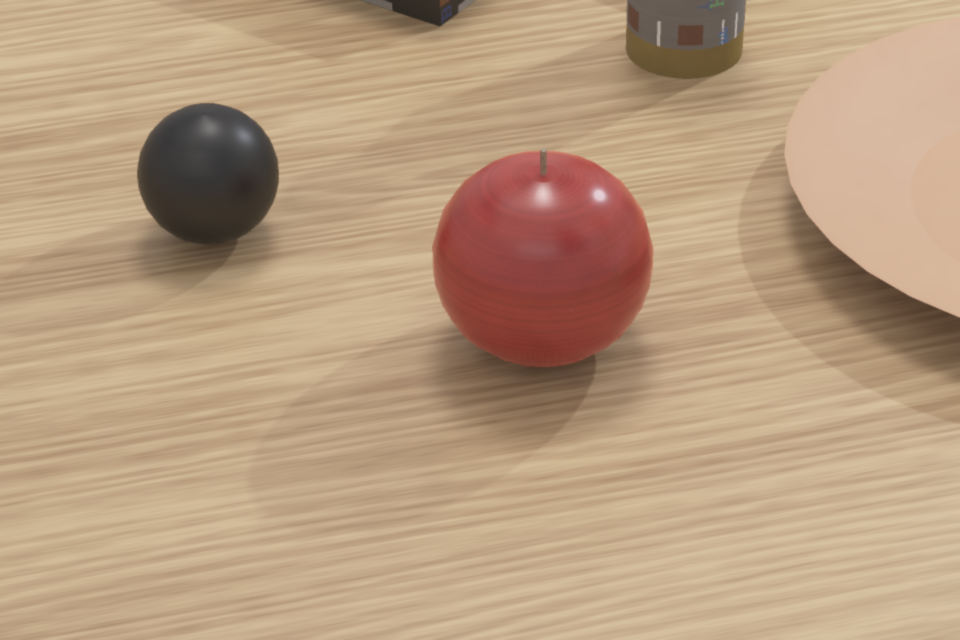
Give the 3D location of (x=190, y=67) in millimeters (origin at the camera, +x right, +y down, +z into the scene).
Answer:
(-130, -114, 1109)

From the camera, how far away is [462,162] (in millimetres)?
1045

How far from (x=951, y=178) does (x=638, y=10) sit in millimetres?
162

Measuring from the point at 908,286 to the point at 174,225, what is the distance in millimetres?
287

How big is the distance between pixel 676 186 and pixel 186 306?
0.214 metres

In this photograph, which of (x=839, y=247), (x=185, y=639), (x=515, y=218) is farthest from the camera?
(x=839, y=247)

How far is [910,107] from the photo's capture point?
105.8 centimetres

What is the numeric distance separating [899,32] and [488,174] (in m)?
0.263

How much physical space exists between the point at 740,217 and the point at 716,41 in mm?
113

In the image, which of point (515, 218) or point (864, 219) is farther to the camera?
point (864, 219)

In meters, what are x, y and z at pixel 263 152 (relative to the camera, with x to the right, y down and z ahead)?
(-0.086, -0.066, 0.974)

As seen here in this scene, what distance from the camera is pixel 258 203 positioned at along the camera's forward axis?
97.4 cm

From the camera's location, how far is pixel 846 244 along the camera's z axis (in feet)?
3.133

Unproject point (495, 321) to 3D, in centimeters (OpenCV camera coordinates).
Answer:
(0.6, 0.1, 89.4)

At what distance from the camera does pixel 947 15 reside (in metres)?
1.141

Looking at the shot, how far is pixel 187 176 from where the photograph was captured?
96.0 centimetres

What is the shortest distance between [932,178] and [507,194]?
22.2 centimetres

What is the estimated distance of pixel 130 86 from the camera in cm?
109.6

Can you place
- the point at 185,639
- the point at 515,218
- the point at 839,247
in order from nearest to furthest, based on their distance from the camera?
the point at 185,639 < the point at 515,218 < the point at 839,247

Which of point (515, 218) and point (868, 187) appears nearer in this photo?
point (515, 218)

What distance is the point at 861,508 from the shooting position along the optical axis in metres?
0.865

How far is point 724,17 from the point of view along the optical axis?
42.69 inches

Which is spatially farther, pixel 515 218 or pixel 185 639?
pixel 515 218
